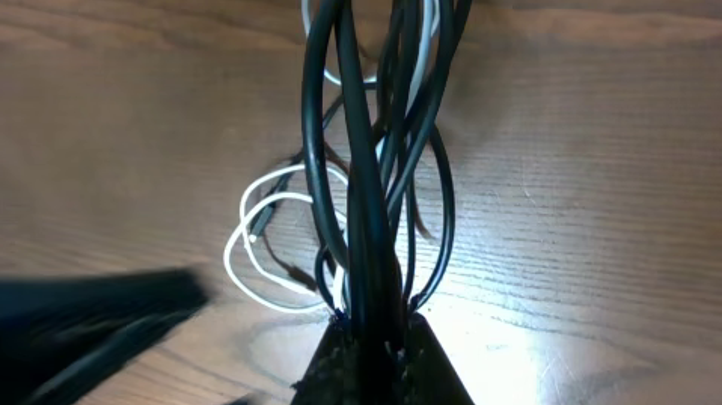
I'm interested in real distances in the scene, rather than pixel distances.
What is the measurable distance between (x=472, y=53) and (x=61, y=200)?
1.112ft

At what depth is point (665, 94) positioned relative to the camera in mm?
244

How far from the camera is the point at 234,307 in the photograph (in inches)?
14.60

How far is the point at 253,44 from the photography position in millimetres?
304

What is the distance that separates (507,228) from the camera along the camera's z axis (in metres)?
0.29

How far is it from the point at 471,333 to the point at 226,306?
180 mm

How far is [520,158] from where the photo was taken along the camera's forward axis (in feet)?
0.91

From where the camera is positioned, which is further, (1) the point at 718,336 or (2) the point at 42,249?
(2) the point at 42,249

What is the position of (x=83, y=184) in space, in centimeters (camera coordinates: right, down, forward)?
(-21.7, -1.4, 38.1)

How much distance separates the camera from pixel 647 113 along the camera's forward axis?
0.820ft

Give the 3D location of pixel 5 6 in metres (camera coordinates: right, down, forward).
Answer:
(-0.264, -0.146, 0.355)

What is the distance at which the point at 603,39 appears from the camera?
24.6cm

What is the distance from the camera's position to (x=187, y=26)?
31.5cm

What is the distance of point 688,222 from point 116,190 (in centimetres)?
37.9

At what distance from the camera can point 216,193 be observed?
346 mm

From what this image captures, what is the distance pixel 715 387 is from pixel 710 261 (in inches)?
3.06

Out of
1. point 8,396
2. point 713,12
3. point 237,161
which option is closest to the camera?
point 8,396

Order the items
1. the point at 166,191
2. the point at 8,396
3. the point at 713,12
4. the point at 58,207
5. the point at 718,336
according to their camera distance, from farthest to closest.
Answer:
the point at 58,207 → the point at 166,191 → the point at 718,336 → the point at 713,12 → the point at 8,396

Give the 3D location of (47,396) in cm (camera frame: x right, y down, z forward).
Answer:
(-9.2, 5.7, 14.5)

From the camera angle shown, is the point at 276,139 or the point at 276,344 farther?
the point at 276,344

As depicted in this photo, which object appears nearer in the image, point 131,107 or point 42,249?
point 131,107

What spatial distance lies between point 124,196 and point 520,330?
29.9 centimetres

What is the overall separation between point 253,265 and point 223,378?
4.26 inches
